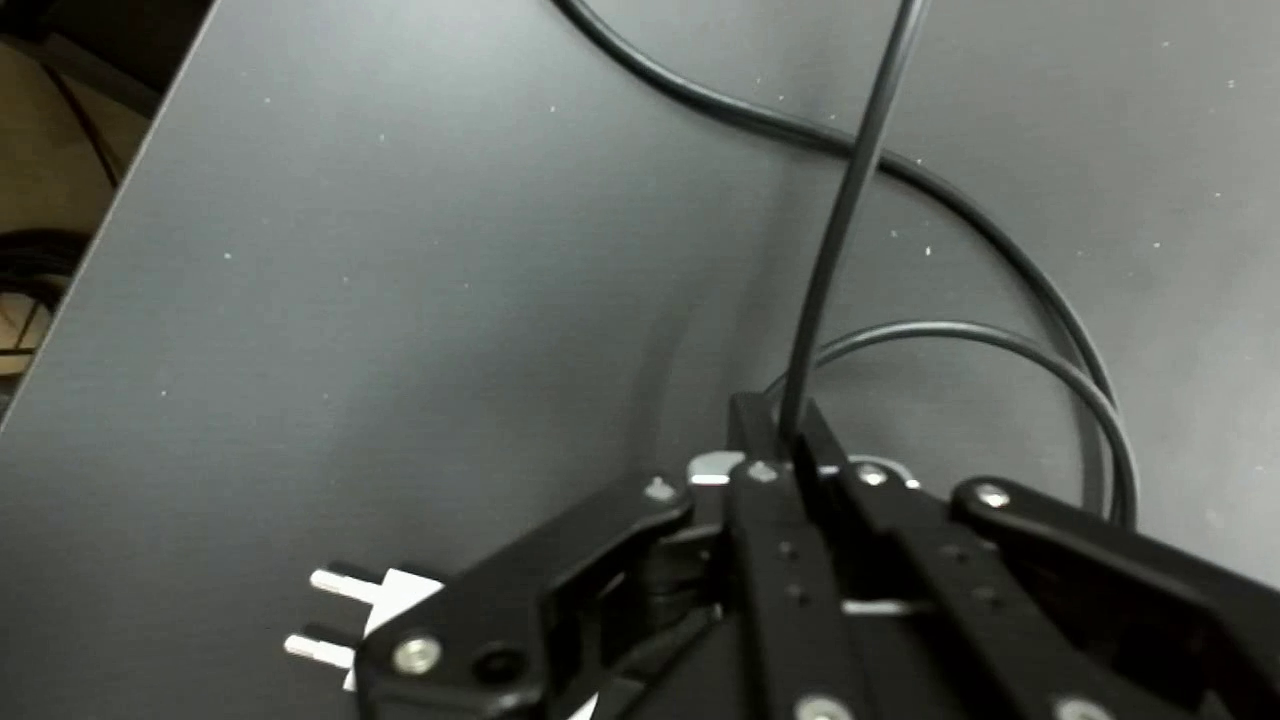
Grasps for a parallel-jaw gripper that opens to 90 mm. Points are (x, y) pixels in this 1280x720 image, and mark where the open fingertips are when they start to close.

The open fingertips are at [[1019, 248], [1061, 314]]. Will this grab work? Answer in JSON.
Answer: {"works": false, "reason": "slips"}

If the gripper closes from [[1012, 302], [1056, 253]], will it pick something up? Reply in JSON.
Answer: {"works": true}

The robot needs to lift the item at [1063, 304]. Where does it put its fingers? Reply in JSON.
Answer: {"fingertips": [[996, 335], [1087, 239]]}

